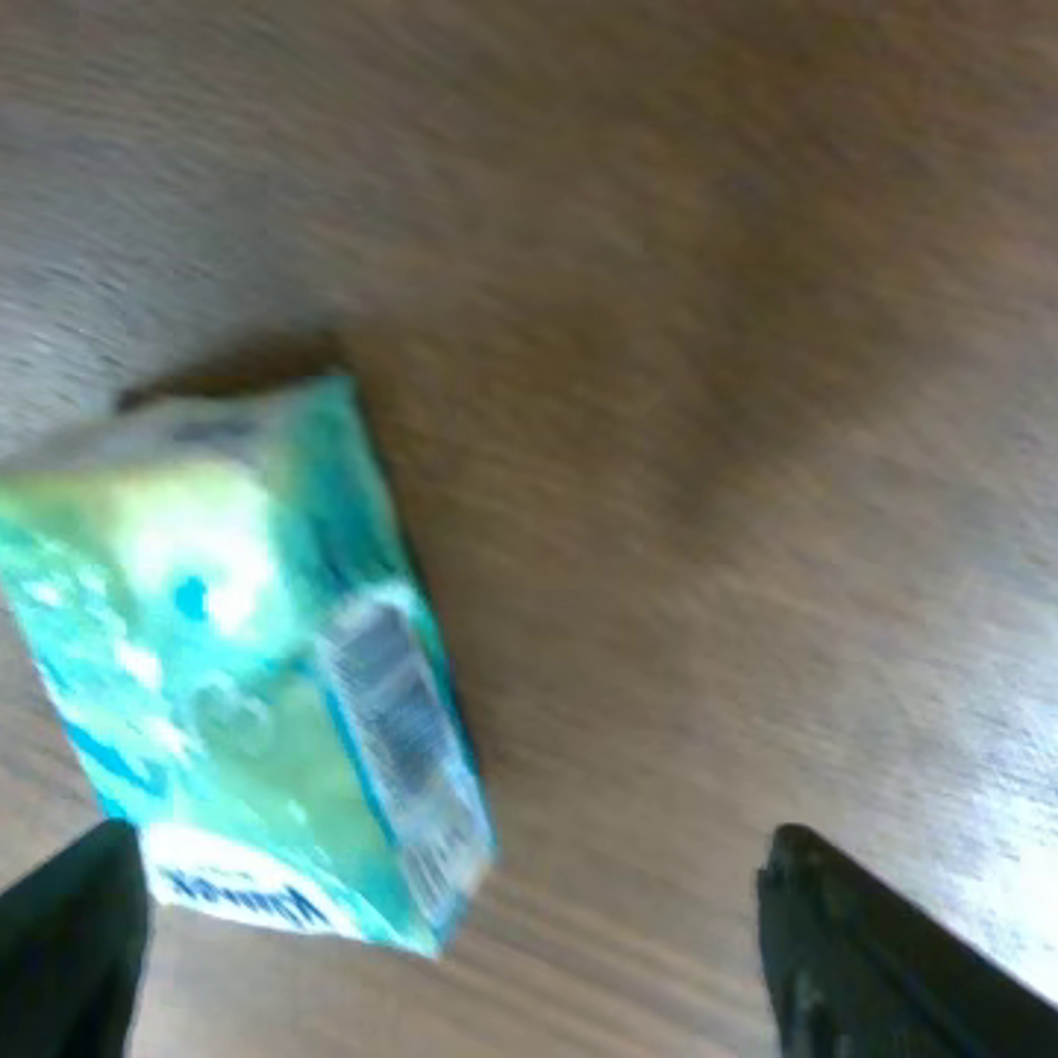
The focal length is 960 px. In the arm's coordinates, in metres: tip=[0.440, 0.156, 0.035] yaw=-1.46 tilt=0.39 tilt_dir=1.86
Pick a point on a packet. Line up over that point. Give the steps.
Packet: at (183, 530)
Spot straight below the gripper: (566, 643)
Gap right in the picture ≈ -0.036 m
Gap up in the picture ≈ 0.026 m
Picture right, in the arm's axes = (cos(yaw), sin(yaw)) = (cos(-1.46), sin(-1.46)) = (0.111, -0.994)
Picture up, in the arm's axes = (-sin(yaw), cos(yaw)) = (0.994, 0.111)
Move = gap right * picture right + gap up * picture up = -0.036 * (0.111, -0.994) + 0.026 * (0.994, 0.111) = (0.022, 0.039) m
New position = tip + move = (0.440, 0.156) + (0.022, 0.039) = (0.462, 0.195) m
Distance to move = sqrt(0.022^2 + 0.039^2) = 0.045 m
Already lined up (within 0.02 m)? 0.045 >= 0.02, so no
